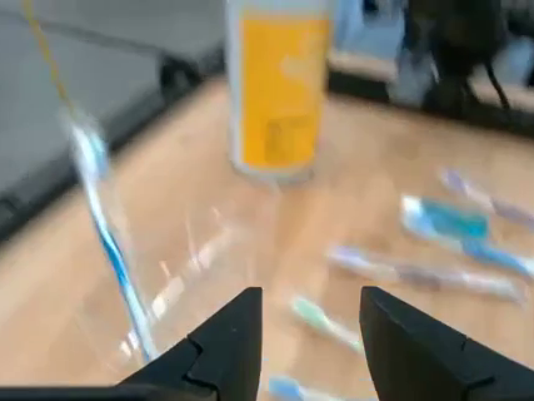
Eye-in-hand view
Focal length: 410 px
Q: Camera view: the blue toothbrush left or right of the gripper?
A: Left.
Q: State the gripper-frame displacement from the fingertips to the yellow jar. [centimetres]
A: 0.5 centimetres to the left; 5.1 centimetres up; 32.2 centimetres forward.
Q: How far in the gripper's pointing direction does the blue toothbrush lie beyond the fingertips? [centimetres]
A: About 29.0 centimetres.
